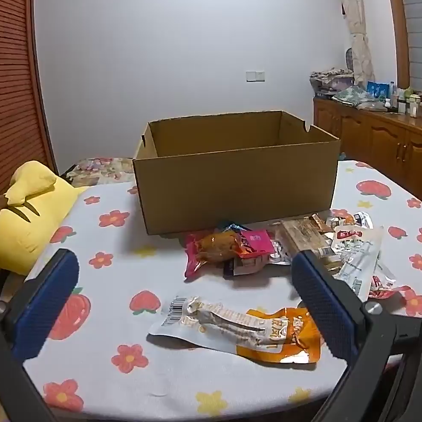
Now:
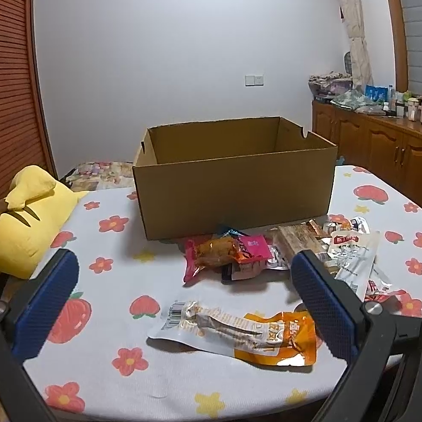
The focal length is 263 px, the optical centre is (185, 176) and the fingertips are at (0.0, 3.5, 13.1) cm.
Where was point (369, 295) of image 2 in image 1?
[373, 291]
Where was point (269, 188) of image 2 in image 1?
[272, 181]
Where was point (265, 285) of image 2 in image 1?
[268, 280]
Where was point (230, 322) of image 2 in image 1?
[232, 318]
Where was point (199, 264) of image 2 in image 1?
[201, 258]
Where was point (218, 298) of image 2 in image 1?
[220, 294]
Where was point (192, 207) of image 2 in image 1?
[194, 201]
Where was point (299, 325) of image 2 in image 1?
[303, 322]
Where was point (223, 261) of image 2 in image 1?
[225, 255]
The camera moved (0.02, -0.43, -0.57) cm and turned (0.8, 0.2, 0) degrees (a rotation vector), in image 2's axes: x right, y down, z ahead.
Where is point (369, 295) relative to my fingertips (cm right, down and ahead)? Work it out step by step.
In image 1: (373, 291)
Lens distortion: too large to triangulate
Depth ~ 21.8 cm
Right of the camera ~ 20.6 cm
Down from the camera ~ 13.4 cm
Offset = (right, down, depth) - fingertips = (20.6, 13.4, 21.8) - (0.0, 3.5, 13.1) = (20.6, 9.9, 8.7) cm
Between the fingers? no
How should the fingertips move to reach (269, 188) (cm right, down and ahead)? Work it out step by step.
In image 1: (272, 181)
Lens distortion: small
With the camera's turn undone = (272, 181) rotated by (-0.8, -0.2, 0) degrees = (271, 185)
Parallax in y = 185 - 188 = -3 px, too small to triangulate
Depth ~ 35.9 cm
Right of the camera ~ 11.9 cm
Down from the camera ~ 1.7 cm
Offset = (right, down, depth) - fingertips = (11.9, 1.7, 35.9) - (0.0, 3.5, 13.1) = (11.9, -1.8, 22.8) cm
Between the fingers? no
